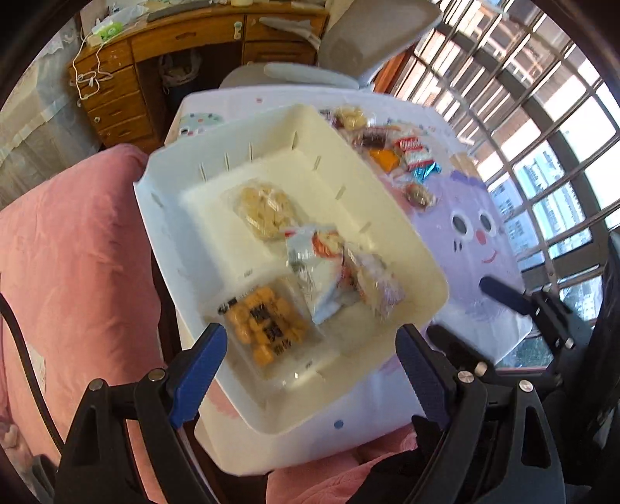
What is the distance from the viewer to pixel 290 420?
7.11 inches

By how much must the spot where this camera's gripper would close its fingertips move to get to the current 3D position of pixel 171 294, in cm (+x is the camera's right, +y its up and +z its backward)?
(-11.5, 0.9, -4.7)

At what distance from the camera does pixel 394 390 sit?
27.8 centimetres

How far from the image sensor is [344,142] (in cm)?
26.6

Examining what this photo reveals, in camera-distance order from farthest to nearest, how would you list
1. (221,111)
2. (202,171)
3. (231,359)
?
(221,111) > (202,171) > (231,359)

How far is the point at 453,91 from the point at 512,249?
1.774 ft

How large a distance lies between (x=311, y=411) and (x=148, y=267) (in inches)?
21.93

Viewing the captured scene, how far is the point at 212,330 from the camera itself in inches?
3.98

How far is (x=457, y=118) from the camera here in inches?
22.10

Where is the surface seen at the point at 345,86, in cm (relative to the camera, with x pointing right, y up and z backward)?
(8.8, 42.5, -45.6)

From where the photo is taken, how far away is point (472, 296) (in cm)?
34.7

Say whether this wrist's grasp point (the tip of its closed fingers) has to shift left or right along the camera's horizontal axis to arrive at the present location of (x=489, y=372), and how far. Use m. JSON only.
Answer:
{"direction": "right", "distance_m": 0.103}

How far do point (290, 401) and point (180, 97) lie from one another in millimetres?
1596

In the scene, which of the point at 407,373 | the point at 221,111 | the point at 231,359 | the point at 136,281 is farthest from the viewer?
the point at 136,281

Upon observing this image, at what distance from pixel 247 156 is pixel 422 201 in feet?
0.917

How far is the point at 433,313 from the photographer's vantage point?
0.740ft

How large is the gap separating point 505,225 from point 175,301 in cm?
77.0

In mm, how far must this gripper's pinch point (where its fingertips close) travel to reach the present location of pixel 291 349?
115

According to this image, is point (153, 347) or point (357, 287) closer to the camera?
point (357, 287)

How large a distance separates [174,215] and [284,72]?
0.398 meters

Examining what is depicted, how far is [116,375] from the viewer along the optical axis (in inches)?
12.24

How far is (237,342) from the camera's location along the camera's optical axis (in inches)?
8.91

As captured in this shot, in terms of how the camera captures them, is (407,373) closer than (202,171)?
Yes

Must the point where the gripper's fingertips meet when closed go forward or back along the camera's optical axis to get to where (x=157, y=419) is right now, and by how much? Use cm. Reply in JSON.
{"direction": "back", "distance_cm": 8.2}

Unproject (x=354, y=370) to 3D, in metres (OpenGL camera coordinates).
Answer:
(0.045, -0.105, -0.216)

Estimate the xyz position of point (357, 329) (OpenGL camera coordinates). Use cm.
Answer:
(6.1, -8.4, -29.1)

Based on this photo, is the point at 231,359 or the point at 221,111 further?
the point at 221,111
